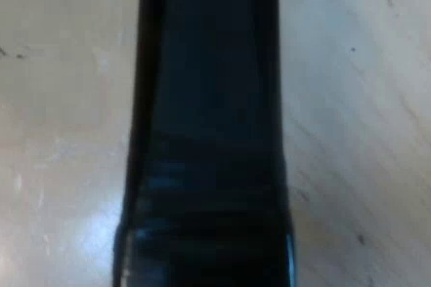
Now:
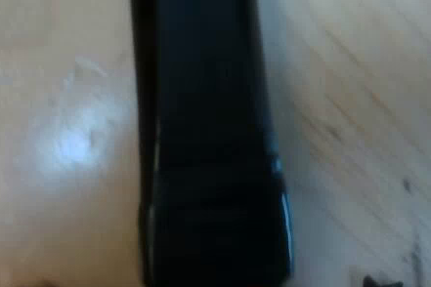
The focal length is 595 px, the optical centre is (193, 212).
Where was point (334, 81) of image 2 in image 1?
[303, 158]
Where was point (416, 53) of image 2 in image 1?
[365, 139]
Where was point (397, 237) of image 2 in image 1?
[354, 280]
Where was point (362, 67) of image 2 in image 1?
[324, 149]
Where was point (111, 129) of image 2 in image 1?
hidden
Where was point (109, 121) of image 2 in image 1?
hidden
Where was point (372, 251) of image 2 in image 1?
out of view
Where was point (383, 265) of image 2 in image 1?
out of view
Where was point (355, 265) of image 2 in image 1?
out of view
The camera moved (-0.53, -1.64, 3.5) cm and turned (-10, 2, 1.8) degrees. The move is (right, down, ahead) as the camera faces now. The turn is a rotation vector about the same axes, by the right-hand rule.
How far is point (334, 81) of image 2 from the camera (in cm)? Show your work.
Same point in image 1: (303, 158)
Lens distortion: small
Without the rotation = (303, 158) rotated by (10, -2, -1.8) degrees = (281, 48)
Shift in x = 281 − 334 = -53 px
Pixels from centre = 281 − 193 = 88 px
Depth = (focal length × move right − pixels from centre × move ahead) / shift = (595 × (-0.53) − 88 × 3.5) / (-53) = (-315.35 − 308) / (-53) = -623.35 / (-53) = 11.8 cm
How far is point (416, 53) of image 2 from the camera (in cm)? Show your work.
Same point in image 1: (365, 139)
Lens distortion: small
Without the rotation = (365, 139) rotated by (10, -2, -1.8) degrees = (345, 26)
Shift in x = 345 − 416 = -71 px
Pixels from centre = 345 − 193 = 152 px
Depth = (focal length × move right − pixels from centre × move ahead) / shift = (595 × (-0.53) − 152 × 3.5) / (-71) = (-315.35 − 532) / (-71) = -847.35 / (-71) = 11.9 cm
